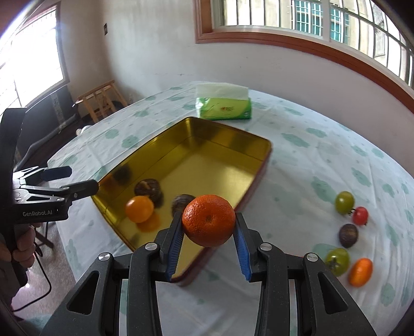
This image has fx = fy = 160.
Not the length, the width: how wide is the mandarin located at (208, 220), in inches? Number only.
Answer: 1.5
